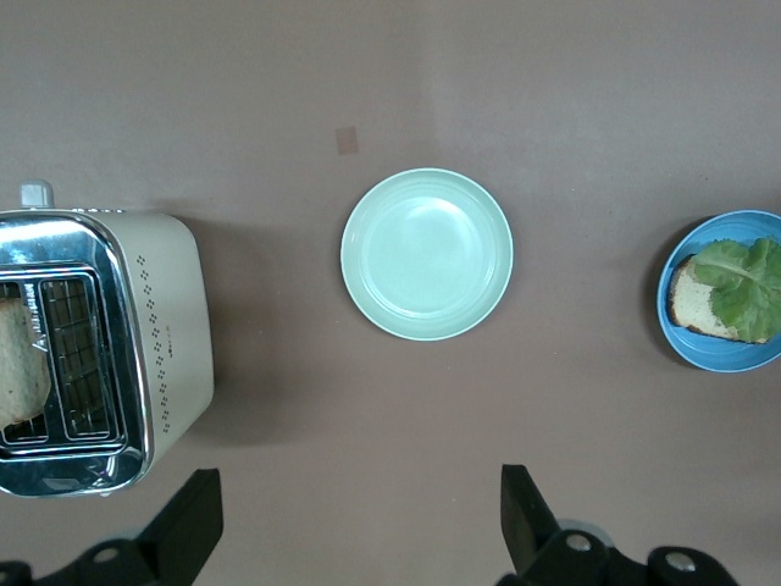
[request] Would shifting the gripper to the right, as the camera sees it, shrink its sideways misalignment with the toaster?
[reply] No.
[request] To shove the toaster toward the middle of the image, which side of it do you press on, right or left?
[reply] Left.
